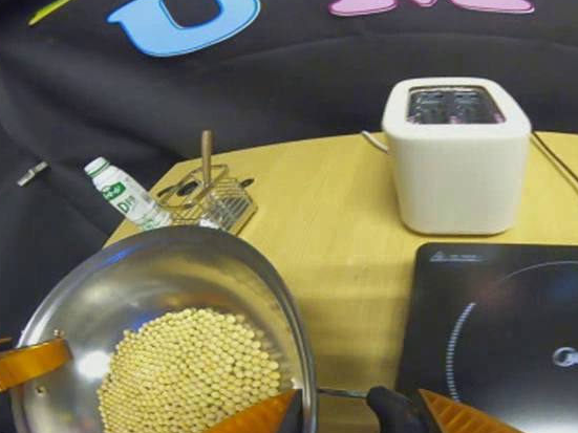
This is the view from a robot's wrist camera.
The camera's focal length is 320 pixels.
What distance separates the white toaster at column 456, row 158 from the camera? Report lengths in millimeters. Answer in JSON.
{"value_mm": 226}
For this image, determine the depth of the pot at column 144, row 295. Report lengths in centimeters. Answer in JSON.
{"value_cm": 23.9}
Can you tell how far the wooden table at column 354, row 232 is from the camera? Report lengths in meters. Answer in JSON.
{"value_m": 0.374}
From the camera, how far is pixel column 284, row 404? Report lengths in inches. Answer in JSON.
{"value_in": 4.4}
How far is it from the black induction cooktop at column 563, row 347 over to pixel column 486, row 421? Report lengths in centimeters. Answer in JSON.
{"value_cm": 13.9}
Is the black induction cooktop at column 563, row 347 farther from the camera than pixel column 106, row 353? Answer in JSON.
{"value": false}
